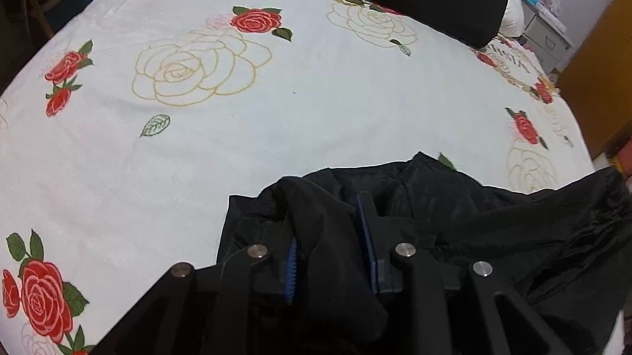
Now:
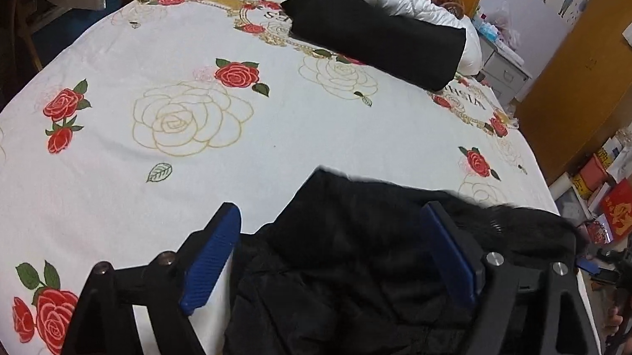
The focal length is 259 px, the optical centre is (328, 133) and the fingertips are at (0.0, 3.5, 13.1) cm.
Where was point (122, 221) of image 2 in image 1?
[111, 184]
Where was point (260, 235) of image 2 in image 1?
[260, 199]
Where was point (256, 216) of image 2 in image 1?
[267, 174]
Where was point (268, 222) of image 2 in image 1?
[269, 185]
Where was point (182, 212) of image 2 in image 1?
[177, 169]
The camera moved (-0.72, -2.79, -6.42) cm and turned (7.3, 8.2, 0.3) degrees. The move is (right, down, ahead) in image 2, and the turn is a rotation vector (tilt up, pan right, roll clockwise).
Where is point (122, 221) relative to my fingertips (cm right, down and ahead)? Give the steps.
Same point in image 1: (111, 184)
Lens distortion: too large to triangulate
Depth by eye: about 20.4 cm
Right of the camera: about -22.6 cm
Down from the camera: about 9.7 cm
Offset = (right, down, depth) - fingertips = (-22.6, 9.7, 20.4) - (0.0, 3.5, 13.1) = (-22.6, 6.2, 7.3) cm
Between the fingers? no
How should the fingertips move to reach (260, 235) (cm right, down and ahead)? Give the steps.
Same point in image 1: (260, 199)
Lens distortion: too large to triangulate
Depth by eye: about 25.4 cm
Right of the camera: about -7.3 cm
Down from the camera: about 10.8 cm
Offset = (right, down, depth) - fingertips = (-7.3, 10.8, 25.4) - (0.0, 3.5, 13.1) = (-7.3, 7.3, 12.3) cm
Between the fingers? no
